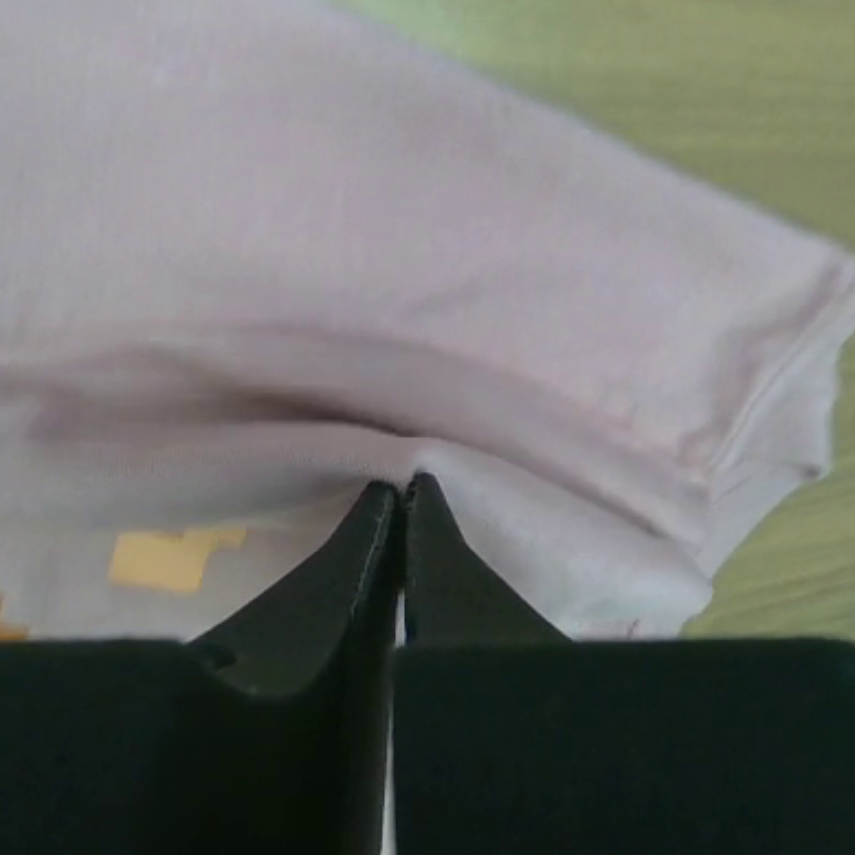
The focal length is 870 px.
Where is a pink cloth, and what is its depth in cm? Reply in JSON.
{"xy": [115, 234], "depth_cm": 17.5}
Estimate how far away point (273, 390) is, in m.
0.194
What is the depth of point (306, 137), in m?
0.184
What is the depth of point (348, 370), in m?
0.200
